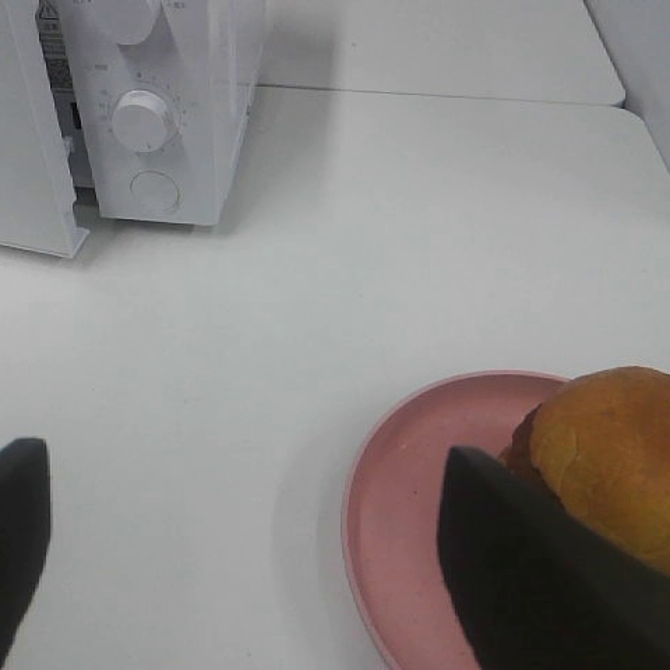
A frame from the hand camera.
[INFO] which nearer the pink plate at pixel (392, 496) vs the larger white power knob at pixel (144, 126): pink plate
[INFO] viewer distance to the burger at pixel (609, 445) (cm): 26.3
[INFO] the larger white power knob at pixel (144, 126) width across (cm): 3.9
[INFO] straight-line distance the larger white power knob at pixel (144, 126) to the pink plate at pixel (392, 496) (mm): 273
